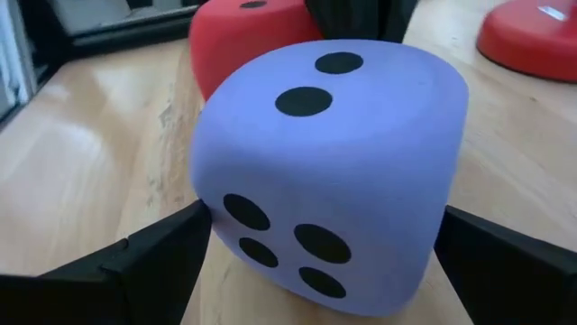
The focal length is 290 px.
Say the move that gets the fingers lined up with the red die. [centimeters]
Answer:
3.2 left, then 6.6 up
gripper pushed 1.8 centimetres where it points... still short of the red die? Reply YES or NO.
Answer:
YES
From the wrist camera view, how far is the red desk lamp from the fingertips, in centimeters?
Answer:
25.0
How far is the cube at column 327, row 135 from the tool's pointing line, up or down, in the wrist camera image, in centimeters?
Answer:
3.8 up
